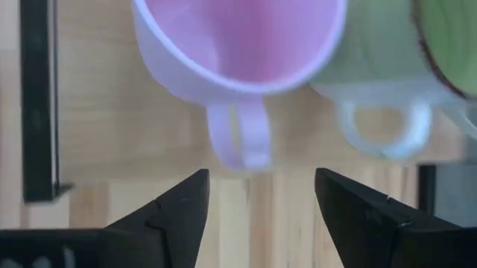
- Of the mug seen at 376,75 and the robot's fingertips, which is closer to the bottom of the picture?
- The robot's fingertips are closer to the bottom edge than the mug seen at 376,75.
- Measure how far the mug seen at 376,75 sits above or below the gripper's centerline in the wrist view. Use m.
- Offset is 0.040 m up.
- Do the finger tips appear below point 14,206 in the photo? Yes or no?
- No.
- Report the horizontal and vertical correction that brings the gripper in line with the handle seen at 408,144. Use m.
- Just 0.085 m to the right and 0.003 m up.
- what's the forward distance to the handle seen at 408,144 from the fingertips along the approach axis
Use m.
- Close to 0.030 m.
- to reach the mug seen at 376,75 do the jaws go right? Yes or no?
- Yes
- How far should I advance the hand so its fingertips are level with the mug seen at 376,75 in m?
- Approximately 0.037 m.
